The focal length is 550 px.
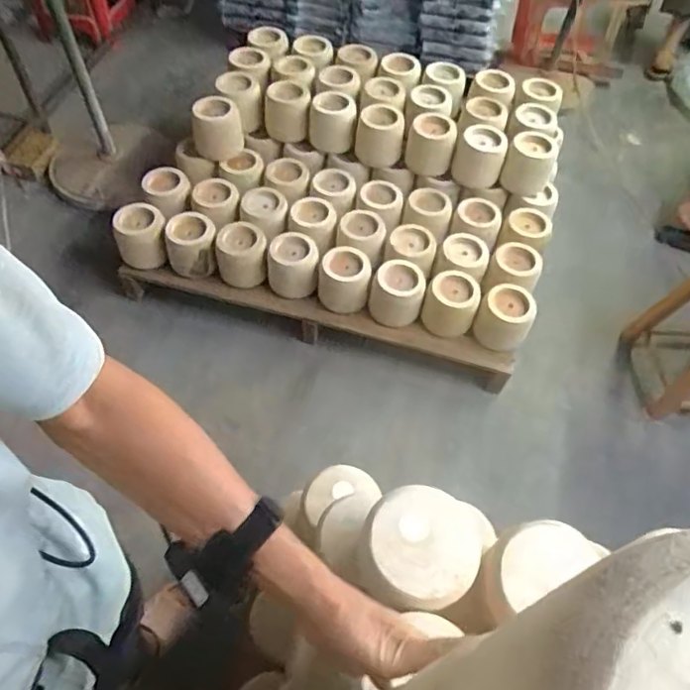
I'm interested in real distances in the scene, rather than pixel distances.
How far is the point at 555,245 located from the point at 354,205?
2.224 ft

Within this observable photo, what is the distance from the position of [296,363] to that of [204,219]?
488mm

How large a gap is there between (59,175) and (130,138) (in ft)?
1.19

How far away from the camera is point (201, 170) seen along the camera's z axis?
169.0cm

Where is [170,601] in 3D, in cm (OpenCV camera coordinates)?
(-36.4, 53.3, 114.9)

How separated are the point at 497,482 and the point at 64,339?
1.32 meters

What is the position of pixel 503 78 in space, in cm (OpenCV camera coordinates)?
(50.4, -84.9, 176.2)

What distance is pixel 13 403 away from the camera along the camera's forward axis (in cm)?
33.1

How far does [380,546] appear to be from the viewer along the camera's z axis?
641 millimetres

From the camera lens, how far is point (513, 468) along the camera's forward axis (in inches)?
57.55

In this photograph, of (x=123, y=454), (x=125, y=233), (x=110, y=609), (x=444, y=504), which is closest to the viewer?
(x=123, y=454)

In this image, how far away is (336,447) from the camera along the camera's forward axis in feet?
5.29

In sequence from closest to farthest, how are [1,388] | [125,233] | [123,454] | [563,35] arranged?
1. [1,388]
2. [123,454]
3. [125,233]
4. [563,35]

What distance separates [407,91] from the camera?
1705 mm

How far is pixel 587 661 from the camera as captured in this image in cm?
11.8

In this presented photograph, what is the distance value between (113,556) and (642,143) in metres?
2.42

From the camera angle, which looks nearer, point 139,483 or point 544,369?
point 139,483

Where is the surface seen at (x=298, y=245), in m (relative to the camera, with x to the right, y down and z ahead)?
(-0.124, -0.268, 1.486)

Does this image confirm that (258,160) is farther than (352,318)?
Yes

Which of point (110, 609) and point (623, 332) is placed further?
point (623, 332)

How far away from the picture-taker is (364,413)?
62.79 inches

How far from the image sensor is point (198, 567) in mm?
420

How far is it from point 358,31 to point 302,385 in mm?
1576
